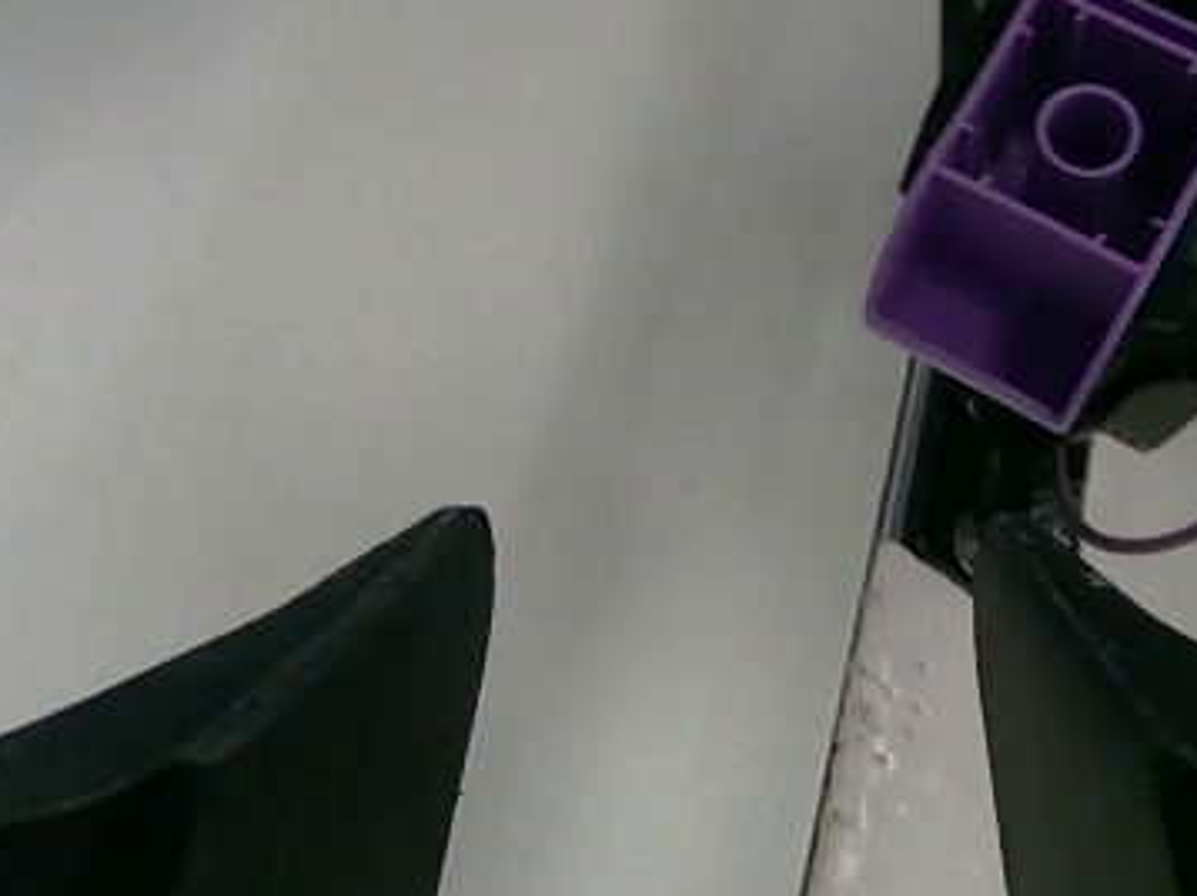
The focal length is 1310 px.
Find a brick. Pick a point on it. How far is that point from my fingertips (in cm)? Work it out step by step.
Where the fingertips would meet: at (724, 538), depth ≈ 14.9 cm
Brick: at (1071, 185), depth ≈ 16.9 cm
Forward = object depth − fingertip depth = 16.9 − 14.9 = 2.0 cm
Right of the fingertips ≈ 4.4 cm
Down from the fingertips ≈ -4.3 cm
Total distance = √(forward² + right² + down²) = √(2.0² + 4.4² + (-4.3)²) = 6.5 cm
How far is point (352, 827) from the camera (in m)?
0.103
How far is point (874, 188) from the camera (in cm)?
61.3
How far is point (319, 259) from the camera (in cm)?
40.2
